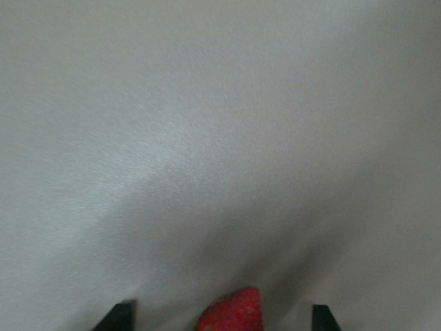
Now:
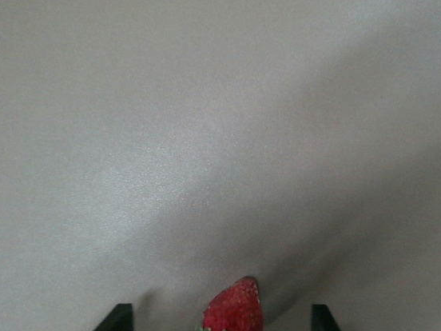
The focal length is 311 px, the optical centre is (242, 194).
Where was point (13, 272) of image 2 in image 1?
[63, 182]
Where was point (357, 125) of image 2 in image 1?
[414, 27]
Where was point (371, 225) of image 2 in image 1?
[433, 129]
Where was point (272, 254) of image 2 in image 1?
[339, 158]
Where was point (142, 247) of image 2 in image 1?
[205, 152]
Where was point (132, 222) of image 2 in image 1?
[193, 126]
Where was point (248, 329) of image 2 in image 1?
moved
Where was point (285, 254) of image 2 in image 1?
[352, 158]
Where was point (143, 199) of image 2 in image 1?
[203, 101]
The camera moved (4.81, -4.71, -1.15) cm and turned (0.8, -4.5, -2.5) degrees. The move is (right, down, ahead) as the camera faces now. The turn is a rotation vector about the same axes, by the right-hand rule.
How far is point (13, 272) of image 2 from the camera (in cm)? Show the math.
Match in image 1: (63, 182)
Lens distortion: small
Corrected for the turn = (63, 182) rotated by (-0.8, 4.5, 2.5) degrees = (95, 180)
Parallax in y = 180 − 272 = -92 px
Pixels from centre = 180 − 194 = -14 px
Depth = (focal length × move down − pixels from centre × move ahead) ÷ parallax = (311 × (-4.71) − (-14) × (-1.15)) ÷ (-92) = (-1464.81 − 16.1) ÷ (-92) = -1480.91 ÷ (-92) = 16.1 cm
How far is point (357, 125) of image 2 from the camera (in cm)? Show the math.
Match in image 1: (414, 27)
Lens distortion: small
Corrected for the turn = (414, 27) rotated by (-0.8, 4.5, 2.5) degrees = (453, 33)
Parallax in x = 453 − 357 = 96 px
Pixels from centre = 453 − 242 = 211 px
Depth = (focal length × move right − pixels from centre × move ahead) ÷ parallax = (311 × 4.81 − 211 × (-1.15)) ÷ 96 = (1495.91 − (-242.65)) ÷ 96 = 1738.56 ÷ 96 = 18.1 cm
